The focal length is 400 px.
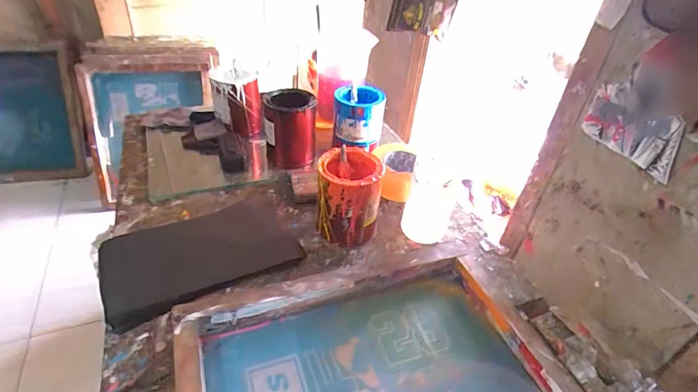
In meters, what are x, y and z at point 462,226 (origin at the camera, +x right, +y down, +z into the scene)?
(0.218, 0.059, 0.770)

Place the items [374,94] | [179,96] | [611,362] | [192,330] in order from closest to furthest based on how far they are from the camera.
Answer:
[192,330], [611,362], [374,94], [179,96]

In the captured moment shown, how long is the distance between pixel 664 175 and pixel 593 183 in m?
0.109

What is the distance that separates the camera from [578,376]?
0.499 meters

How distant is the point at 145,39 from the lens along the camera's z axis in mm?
1576

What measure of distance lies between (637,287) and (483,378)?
10.64 inches

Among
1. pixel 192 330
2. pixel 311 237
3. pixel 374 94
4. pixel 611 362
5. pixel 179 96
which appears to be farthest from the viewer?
pixel 179 96

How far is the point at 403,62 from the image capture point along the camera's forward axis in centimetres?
100.7

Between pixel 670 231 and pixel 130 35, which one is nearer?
pixel 670 231

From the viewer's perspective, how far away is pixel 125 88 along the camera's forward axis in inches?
55.72

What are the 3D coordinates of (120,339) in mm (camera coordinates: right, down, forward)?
(-302, 190, 531)

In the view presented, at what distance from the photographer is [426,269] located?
2.108 feet

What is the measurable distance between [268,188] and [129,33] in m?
1.206

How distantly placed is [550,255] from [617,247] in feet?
0.406

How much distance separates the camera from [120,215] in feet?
2.344

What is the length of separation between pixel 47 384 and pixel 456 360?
42.41 inches

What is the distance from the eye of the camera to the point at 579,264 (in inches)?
26.03

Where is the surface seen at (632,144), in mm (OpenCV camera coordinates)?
(385, -70, 545)

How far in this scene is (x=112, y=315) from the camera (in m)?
0.553

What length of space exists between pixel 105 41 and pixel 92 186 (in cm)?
55.7

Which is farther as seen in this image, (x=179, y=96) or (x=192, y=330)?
(x=179, y=96)

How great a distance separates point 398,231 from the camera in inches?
29.85

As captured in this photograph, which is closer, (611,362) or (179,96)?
(611,362)
